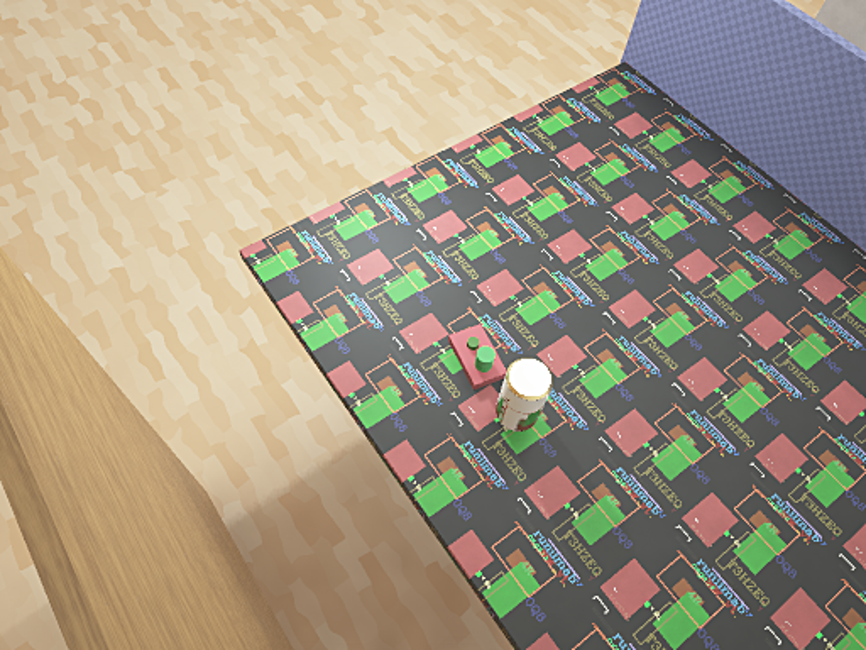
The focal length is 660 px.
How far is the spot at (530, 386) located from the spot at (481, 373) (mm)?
137 mm.

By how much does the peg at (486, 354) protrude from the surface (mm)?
33 mm.

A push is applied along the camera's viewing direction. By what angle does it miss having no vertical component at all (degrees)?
59 deg.

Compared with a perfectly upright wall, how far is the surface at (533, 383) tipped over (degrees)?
90 deg.

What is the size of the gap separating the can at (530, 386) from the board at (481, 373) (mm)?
27 mm.

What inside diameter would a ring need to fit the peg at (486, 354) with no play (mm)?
29 mm.

